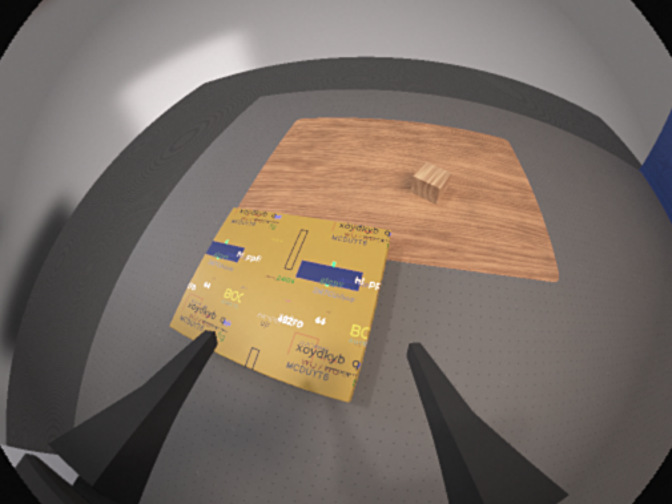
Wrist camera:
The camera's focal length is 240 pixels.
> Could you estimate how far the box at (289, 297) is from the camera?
The depth is 20.0 cm.
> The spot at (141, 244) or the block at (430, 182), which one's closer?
The block at (430, 182).
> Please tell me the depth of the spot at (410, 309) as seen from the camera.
21.6 cm or so.
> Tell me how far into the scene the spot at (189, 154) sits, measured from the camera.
I'd estimate 195.0 cm.
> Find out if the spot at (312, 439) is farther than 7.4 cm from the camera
Yes.
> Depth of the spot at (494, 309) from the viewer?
It's roughly 20.2 cm from the lens.
